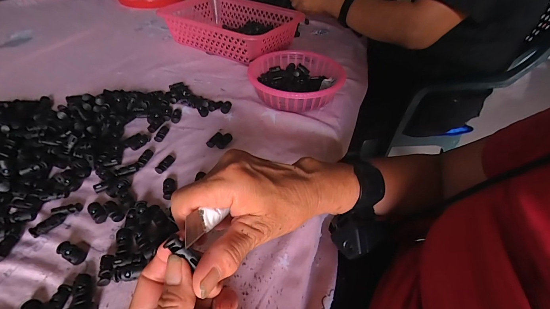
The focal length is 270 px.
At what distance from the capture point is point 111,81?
526mm

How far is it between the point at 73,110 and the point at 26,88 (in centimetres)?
18.8

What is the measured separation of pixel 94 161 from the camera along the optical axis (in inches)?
14.01

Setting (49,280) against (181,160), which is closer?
(49,280)

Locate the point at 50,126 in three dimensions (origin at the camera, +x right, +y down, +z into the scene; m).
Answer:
(-0.309, -0.039, 0.374)

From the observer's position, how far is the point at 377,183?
27.5 cm

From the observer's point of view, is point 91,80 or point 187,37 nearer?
point 91,80

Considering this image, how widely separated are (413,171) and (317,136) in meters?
0.155

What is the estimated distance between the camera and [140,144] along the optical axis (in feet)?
1.285

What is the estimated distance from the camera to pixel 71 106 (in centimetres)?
40.7

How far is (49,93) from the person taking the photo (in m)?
0.487

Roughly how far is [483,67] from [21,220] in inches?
32.97

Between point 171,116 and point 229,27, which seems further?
point 229,27

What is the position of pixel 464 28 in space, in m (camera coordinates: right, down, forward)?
(0.387, -0.257, 0.554)

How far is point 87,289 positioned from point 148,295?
11.0cm

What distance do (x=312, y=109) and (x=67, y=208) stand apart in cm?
36.6

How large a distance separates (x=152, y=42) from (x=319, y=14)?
1.465 feet

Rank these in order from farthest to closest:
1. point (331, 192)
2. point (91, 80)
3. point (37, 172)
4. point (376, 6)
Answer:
point (376, 6) > point (91, 80) > point (37, 172) > point (331, 192)

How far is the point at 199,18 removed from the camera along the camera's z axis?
713 millimetres

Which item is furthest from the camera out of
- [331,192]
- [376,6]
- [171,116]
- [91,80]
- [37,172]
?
[376,6]

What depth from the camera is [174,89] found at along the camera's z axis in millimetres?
499

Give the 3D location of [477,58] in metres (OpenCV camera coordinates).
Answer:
(0.437, -0.207, 0.587)

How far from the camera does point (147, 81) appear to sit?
1.727ft
